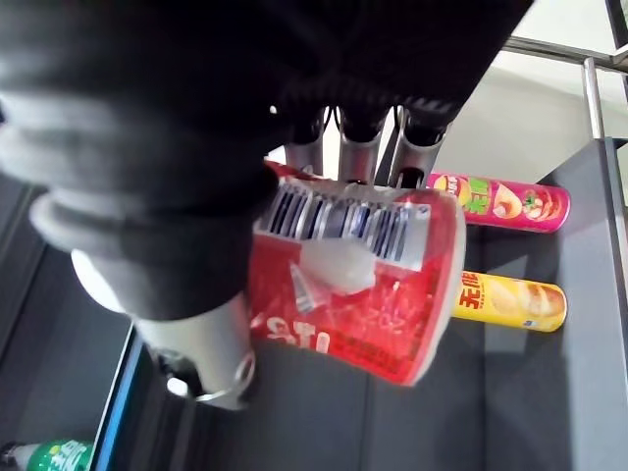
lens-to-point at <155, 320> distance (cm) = 6.4
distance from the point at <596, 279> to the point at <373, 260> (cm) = 39.0
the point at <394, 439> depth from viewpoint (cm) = 48.0
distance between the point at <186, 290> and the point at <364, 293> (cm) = 5.1
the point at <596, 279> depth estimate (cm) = 32.9
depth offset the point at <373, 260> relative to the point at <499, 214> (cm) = -29.0
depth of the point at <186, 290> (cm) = 6.1
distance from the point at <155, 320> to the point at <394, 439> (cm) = 54.1
